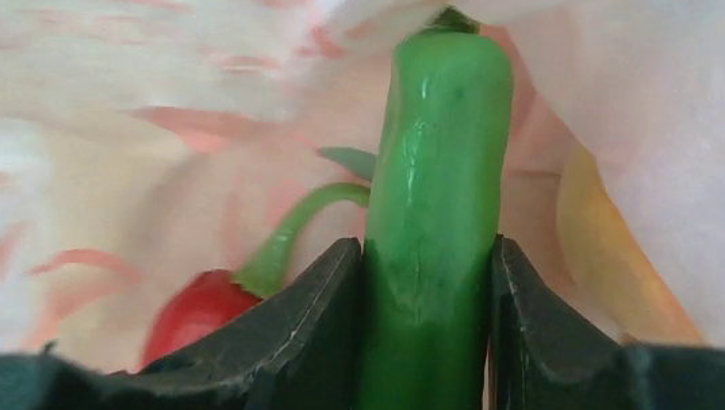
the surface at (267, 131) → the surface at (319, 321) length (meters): 0.121
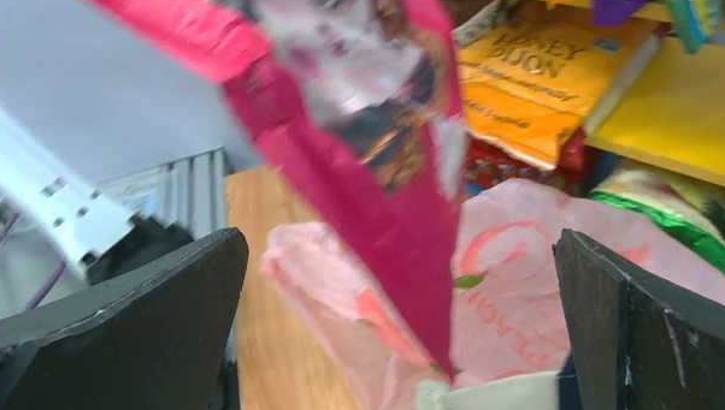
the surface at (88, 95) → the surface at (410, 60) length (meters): 0.614
